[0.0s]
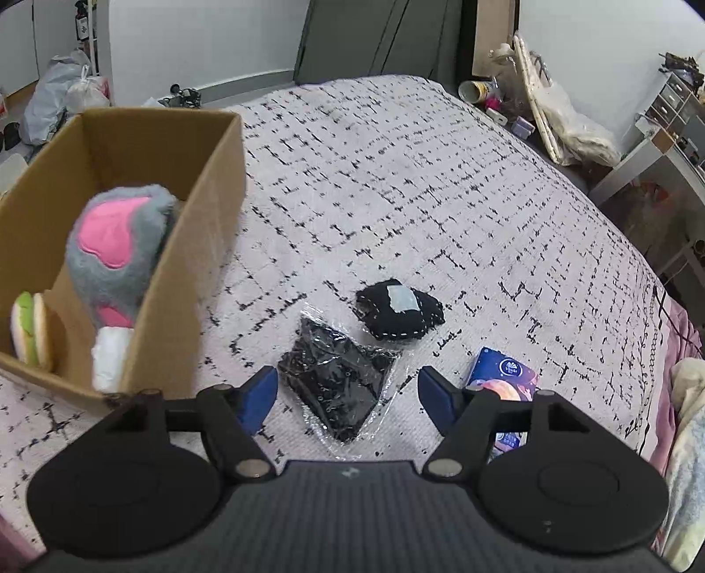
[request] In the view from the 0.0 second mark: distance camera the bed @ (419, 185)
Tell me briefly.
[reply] Roughly 0.337 m.
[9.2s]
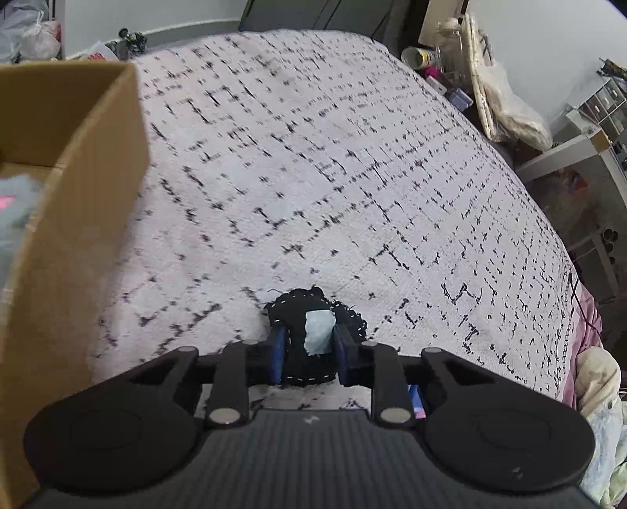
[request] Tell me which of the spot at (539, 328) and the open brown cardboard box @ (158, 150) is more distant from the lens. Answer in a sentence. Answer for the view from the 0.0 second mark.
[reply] The more distant is the spot at (539, 328).
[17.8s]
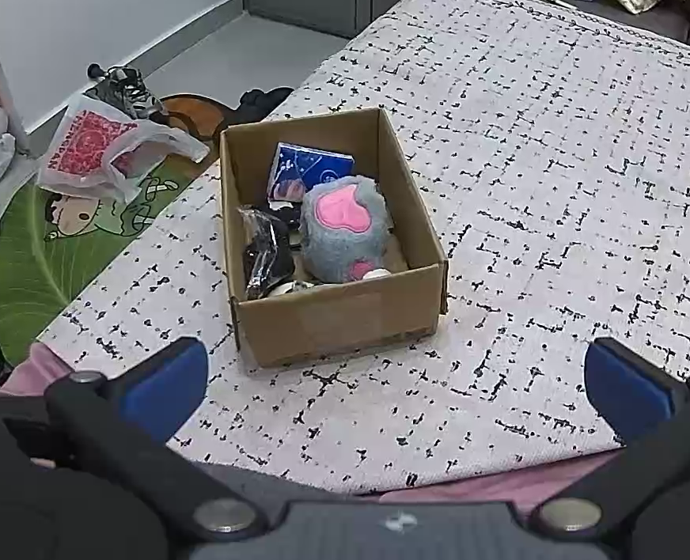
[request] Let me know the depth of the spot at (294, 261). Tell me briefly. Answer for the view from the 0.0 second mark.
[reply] Estimated at 0.254 m.
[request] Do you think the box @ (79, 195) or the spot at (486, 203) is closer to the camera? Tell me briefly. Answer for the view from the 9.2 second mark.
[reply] The box @ (79, 195).
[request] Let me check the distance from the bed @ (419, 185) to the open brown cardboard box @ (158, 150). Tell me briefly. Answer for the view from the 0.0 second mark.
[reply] Looks like 0.260 m.
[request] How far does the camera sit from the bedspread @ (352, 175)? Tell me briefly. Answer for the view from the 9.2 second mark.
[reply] About 0.243 m from the camera.
